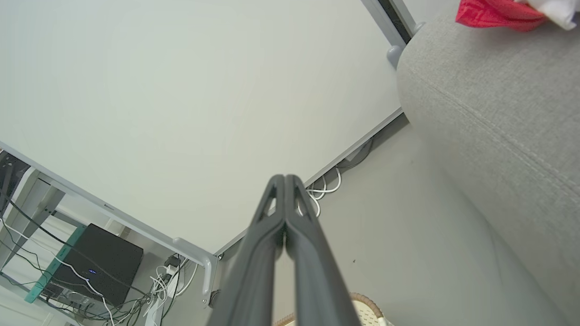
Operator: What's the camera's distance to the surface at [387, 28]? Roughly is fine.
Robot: 646 mm.
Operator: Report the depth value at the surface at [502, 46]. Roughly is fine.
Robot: 245 mm.
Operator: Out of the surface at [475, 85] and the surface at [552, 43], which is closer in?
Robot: The surface at [552, 43].
